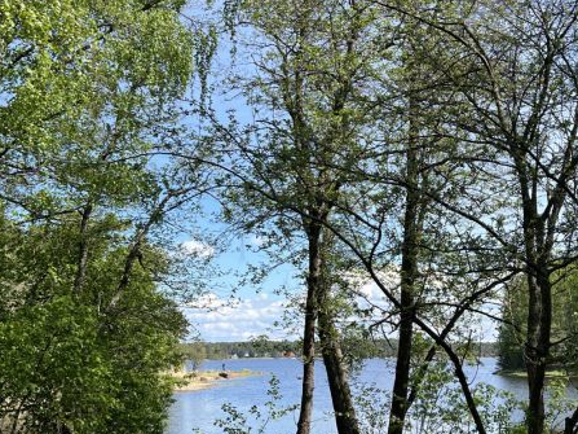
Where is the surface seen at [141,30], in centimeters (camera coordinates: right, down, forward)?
(-254, -324, 1194)

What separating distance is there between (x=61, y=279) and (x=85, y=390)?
2046 mm

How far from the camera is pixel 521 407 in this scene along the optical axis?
17.6 ft

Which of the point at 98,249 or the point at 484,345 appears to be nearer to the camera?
the point at 484,345

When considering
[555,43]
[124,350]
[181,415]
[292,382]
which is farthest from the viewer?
[181,415]

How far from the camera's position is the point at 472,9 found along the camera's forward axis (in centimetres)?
614

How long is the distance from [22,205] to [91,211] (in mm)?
2303

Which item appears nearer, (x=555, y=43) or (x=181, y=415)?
(x=555, y=43)

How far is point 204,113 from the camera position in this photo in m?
6.38

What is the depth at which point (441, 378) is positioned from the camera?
8.86 m

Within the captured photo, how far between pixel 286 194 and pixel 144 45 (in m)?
7.41

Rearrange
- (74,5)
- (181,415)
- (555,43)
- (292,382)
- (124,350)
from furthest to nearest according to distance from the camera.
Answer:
(181,415)
(292,382)
(124,350)
(74,5)
(555,43)

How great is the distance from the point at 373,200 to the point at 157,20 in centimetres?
784

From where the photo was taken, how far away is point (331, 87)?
838 cm

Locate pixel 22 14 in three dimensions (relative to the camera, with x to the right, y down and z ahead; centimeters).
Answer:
(-307, -234, 807)

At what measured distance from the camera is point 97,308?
13.5 m

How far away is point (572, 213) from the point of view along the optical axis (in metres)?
4.86

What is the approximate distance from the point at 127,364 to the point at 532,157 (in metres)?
11.0

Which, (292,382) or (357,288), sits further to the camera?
(292,382)

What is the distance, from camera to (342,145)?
586 centimetres

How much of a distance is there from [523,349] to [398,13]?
3017 mm

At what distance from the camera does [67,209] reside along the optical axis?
11978 mm

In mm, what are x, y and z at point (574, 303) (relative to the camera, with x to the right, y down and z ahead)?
(2443, 739, 5652)
